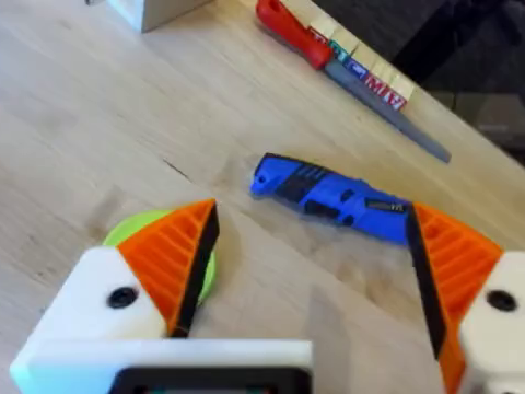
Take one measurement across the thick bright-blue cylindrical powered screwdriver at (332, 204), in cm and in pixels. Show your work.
Physical size ≈ 4.7 cm
Endpoints: (327, 221), (342, 175)
Size in the image = √((342 - 327)² + (221 - 175)²) = 48 px
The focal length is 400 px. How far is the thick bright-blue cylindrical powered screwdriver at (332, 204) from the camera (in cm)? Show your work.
Depth = focal length · physical size / size in the image = 400 · 4.7 / 48 = 39.2 cm
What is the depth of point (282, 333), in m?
0.346
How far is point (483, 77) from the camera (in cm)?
227.8
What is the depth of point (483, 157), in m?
0.550
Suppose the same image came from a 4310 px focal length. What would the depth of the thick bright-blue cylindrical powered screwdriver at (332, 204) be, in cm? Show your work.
Depth = focal length · physical size / size in the image = 4310 · 4.7 / 48 = 422.0 cm
